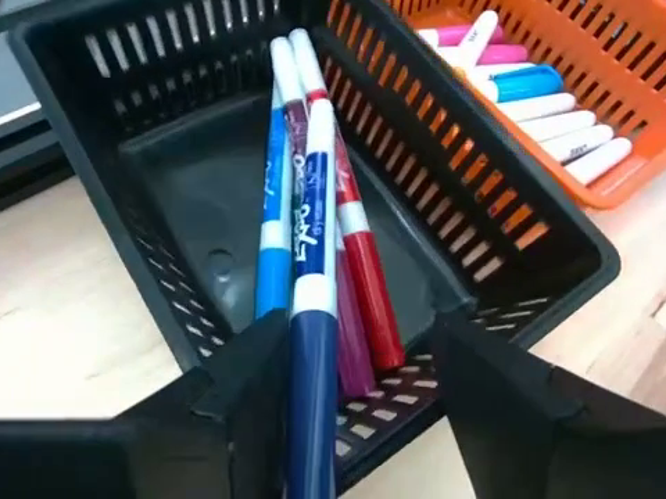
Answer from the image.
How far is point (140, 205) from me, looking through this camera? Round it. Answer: About 6 inches
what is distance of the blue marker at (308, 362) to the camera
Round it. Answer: About 4 inches
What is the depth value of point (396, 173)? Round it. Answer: About 7 inches
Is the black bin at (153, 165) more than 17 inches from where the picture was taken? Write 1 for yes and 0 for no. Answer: 0
